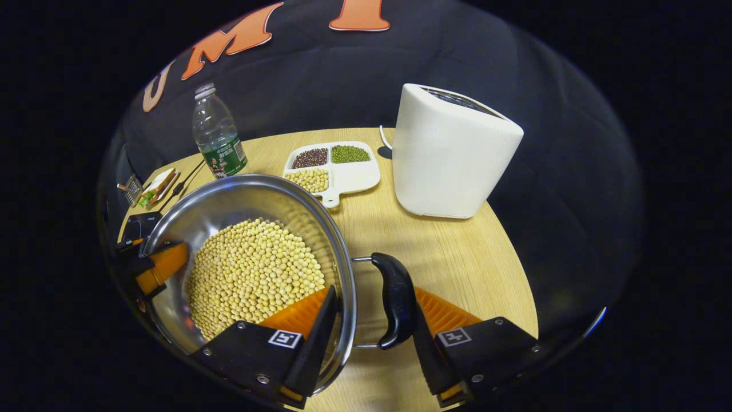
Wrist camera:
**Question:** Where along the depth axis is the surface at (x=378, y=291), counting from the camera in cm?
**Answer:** 17.3

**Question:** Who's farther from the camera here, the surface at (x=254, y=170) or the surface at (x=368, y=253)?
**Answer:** surface at (x=254, y=170)

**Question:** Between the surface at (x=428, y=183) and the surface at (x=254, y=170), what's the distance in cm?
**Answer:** 32.7

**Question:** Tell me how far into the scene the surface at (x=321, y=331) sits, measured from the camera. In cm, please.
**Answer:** 8.2

